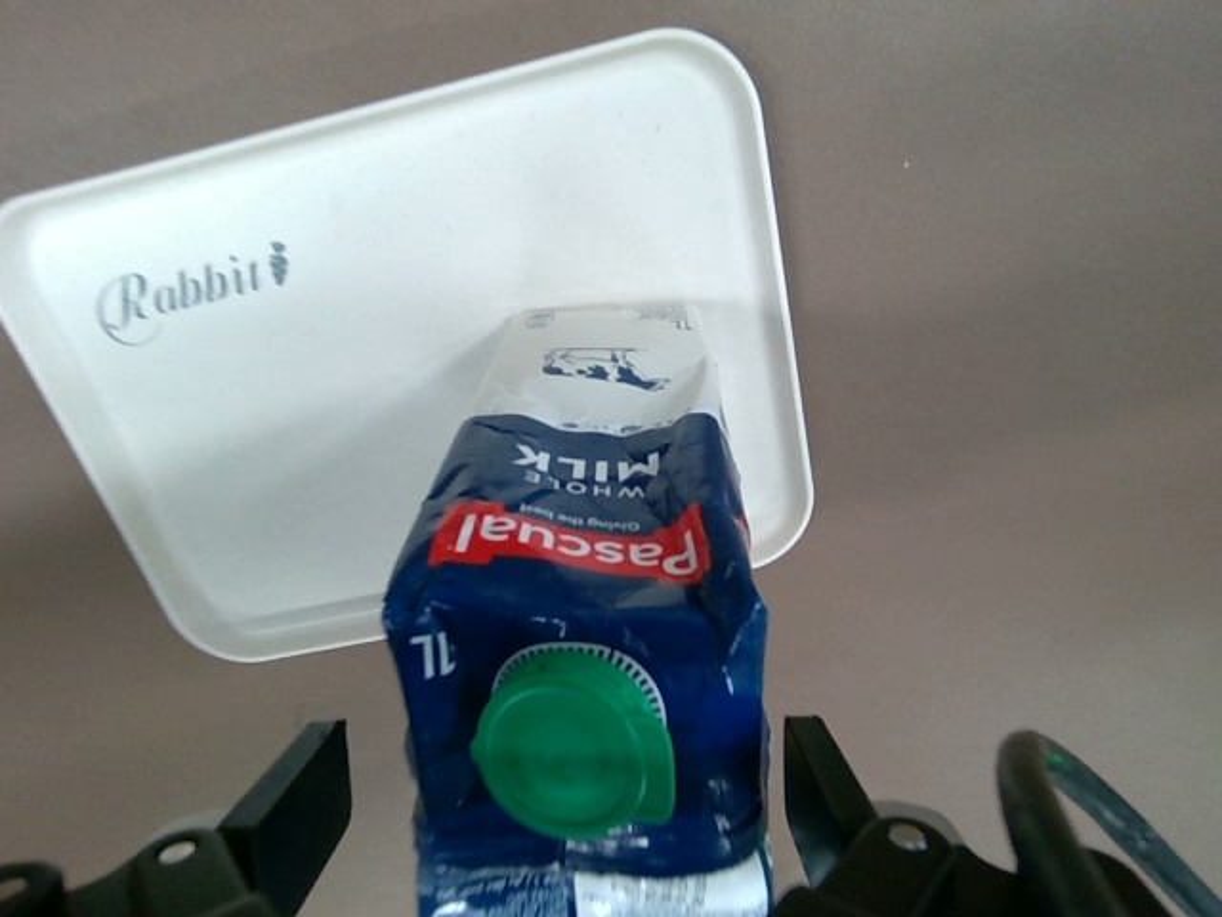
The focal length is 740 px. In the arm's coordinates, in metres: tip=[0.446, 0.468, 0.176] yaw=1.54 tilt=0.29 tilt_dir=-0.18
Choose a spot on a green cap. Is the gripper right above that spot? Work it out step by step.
Green cap: at (569, 749)
Going straight down, the gripper lands at: (567, 730)
Offset right in the image ≈ 0.005 m
Offset up in the image ≈ 0.028 m, after correcting for the viewing angle (in raw pixels, the point is below the landing spot)
Image right, in the arm's axes = (cos(yaw), sin(yaw)) = (cos(1.54), sin(1.54)) = (0.031, 1.000)
Image up, in the arm's axes = (-sin(yaw), cos(yaw)) = (-1.000, 0.031)
Move = offset right × image right + offset up × image up = 0.005 × (0.031, 1.000) + 0.028 × (-1.000, 0.031) = (-0.028, 0.006) m
Goal = tip + move = (0.446, 0.468) + (-0.028, 0.006) = (0.418, 0.474) m
Distance to move = √((-0.028)² + 0.006²) = 0.029 m
Lined up (within 0.02 m)? 0.029 ≥ 0.02, so no
